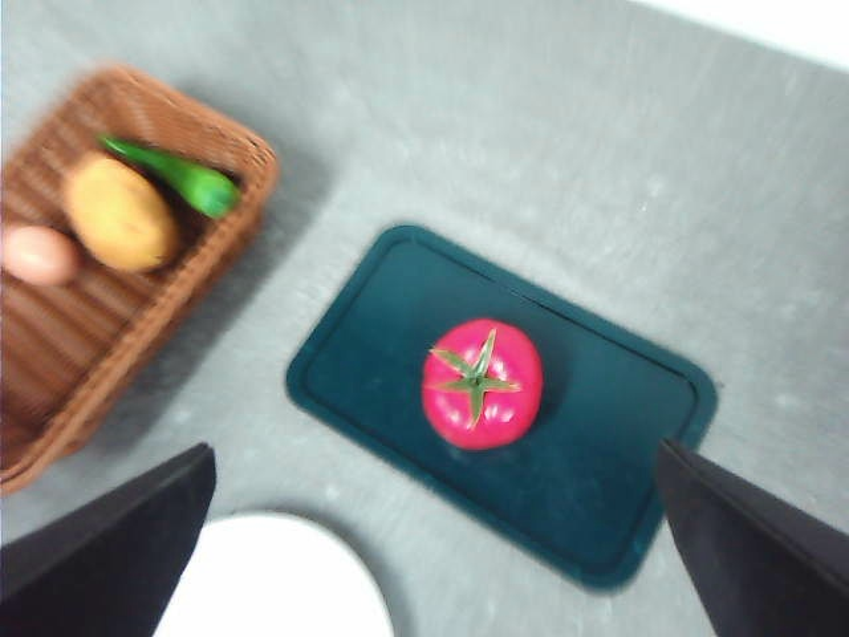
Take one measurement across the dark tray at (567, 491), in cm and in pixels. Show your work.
True span ≈ 15.6 cm
Edge pixels: (447, 495), (558, 299)
Apparent span = sqrt((558 - 447)^2 + (495 - 299)^2) = 225 px
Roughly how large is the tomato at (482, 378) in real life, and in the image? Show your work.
True span ≈ 7.9 cm
Edge pixels: (482, 319), (482, 449)
Apparent span = 449 - 319 = 130 px
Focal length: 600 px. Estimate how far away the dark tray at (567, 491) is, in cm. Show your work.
Depth = focal length * true span / apparent span = 600 * 15.6 / 225 = 41.6 cm
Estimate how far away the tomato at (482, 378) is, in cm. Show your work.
Depth = focal length * true span / apparent span = 600 * 7.9 / 130 = 36.5 cm
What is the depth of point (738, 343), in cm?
41.0
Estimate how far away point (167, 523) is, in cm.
10.5
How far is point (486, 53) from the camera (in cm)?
51.1
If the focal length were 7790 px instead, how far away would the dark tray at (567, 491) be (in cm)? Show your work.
Depth = focal length * true span / apparent span = 7790 * 15.6 / 225 = 540.1 cm
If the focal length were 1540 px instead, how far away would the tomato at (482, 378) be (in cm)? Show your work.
Depth = focal length * true span / apparent span = 1540 * 7.9 / 130 = 93.6 cm
